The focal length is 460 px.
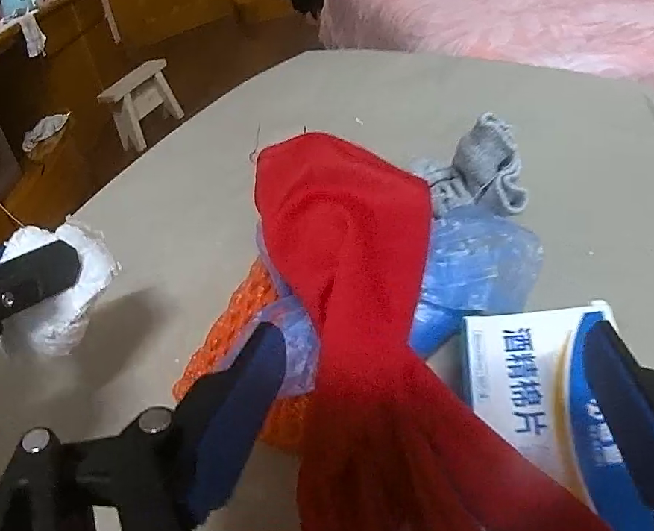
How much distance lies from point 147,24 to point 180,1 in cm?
32.7

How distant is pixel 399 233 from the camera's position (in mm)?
159

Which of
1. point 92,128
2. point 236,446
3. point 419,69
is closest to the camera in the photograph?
point 236,446

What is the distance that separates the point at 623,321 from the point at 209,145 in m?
0.34

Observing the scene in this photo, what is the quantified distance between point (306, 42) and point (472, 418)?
8.013ft

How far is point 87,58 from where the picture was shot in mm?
1662

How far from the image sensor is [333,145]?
0.17 metres

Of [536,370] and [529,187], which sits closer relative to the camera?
[536,370]

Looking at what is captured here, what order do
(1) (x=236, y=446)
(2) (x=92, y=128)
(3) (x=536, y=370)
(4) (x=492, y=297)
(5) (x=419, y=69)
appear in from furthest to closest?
1. (2) (x=92, y=128)
2. (5) (x=419, y=69)
3. (4) (x=492, y=297)
4. (3) (x=536, y=370)
5. (1) (x=236, y=446)

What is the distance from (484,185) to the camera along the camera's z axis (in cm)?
18.8

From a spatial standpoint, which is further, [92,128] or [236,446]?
[92,128]

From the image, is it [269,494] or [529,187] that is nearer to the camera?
[269,494]

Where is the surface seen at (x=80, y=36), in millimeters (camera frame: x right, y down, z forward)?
(-1142, -920, 1610)

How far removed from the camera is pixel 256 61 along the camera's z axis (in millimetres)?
2187

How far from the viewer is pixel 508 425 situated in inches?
4.90

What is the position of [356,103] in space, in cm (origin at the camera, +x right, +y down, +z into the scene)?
(2.1, -13.3, 36.2)

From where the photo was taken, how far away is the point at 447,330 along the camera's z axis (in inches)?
6.44

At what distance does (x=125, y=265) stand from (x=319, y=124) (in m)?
0.18

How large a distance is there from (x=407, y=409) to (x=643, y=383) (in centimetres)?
6.8

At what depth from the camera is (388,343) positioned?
13.7cm

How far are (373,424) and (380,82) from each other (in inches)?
13.11

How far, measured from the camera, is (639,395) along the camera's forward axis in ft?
0.23

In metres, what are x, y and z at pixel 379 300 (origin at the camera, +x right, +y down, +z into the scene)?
(0.016, 0.011, 0.144)
